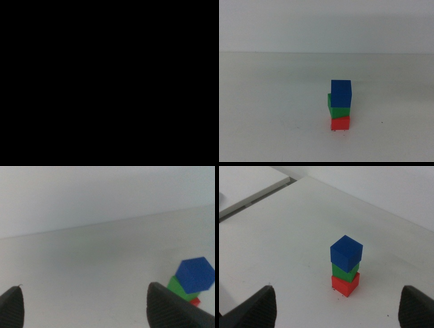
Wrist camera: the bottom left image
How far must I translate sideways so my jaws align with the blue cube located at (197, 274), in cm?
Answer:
It's 22.7 centimeters to the right.
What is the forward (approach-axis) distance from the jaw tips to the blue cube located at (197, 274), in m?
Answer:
That'd be 0.249 meters.
